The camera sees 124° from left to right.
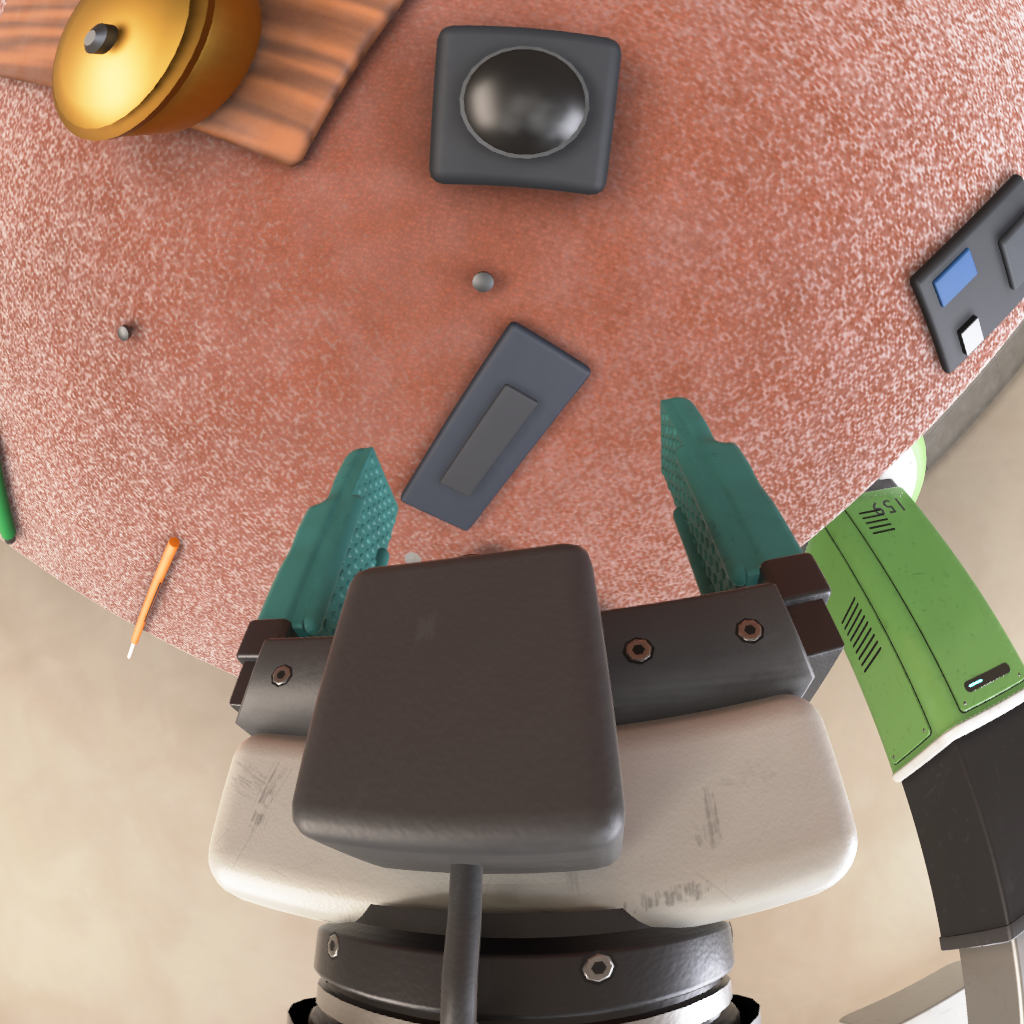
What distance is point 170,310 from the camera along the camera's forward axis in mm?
250

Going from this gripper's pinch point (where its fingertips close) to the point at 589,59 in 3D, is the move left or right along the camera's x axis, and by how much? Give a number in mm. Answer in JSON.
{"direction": "right", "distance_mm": 34}

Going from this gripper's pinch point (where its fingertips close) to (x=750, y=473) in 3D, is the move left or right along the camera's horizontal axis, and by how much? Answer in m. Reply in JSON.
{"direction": "right", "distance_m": 0.056}

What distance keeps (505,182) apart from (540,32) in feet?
0.276

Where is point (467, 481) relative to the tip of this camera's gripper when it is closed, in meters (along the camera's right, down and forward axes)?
(-0.034, -0.003, 0.173)

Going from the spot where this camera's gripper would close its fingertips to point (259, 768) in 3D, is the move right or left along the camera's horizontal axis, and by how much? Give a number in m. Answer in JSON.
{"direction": "left", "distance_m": 0.042}

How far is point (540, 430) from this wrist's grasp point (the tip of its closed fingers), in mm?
156

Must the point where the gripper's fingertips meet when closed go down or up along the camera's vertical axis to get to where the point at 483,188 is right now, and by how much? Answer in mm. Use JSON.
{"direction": "up", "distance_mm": 159}

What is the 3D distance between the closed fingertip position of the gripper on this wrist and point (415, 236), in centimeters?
16.9

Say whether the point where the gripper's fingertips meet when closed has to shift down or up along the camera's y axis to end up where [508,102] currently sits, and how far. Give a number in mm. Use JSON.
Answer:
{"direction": "up", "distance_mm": 164}

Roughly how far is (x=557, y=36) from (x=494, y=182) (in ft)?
0.282

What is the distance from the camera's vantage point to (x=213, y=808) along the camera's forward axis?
4.234ft

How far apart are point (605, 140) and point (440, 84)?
85mm

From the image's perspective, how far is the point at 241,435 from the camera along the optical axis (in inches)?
12.54

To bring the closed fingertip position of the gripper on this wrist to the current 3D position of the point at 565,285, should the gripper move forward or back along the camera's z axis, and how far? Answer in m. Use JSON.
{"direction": "forward", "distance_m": 0.098}

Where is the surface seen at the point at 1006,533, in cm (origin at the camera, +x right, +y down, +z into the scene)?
(148.8, 6.5, 86.5)

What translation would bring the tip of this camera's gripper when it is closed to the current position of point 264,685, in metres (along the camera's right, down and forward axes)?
(-0.047, 0.050, -0.084)

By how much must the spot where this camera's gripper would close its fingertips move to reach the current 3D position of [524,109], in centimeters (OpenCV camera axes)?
(0.3, -16.1, 0.1)

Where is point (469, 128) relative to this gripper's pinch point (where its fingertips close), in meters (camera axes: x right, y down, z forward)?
(-0.022, -0.159, 0.012)

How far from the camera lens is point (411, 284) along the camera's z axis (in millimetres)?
254
